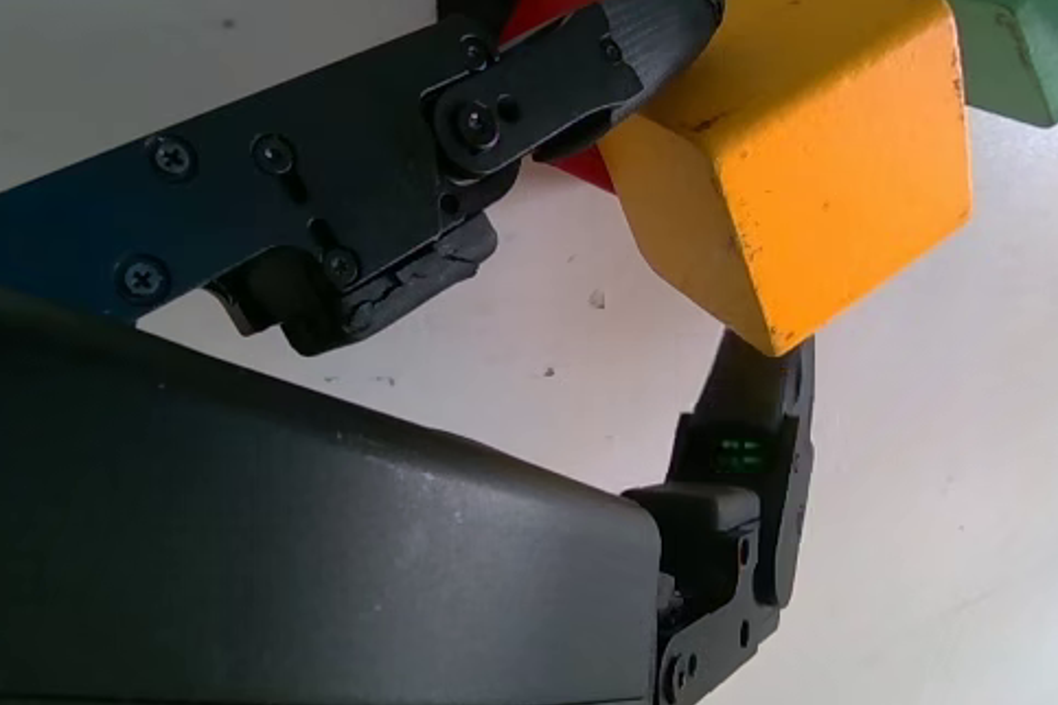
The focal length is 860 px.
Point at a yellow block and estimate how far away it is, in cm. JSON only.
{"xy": [796, 167], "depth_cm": 12.8}
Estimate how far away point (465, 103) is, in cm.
9.4
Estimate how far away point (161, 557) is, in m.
0.053
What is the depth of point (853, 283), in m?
0.144
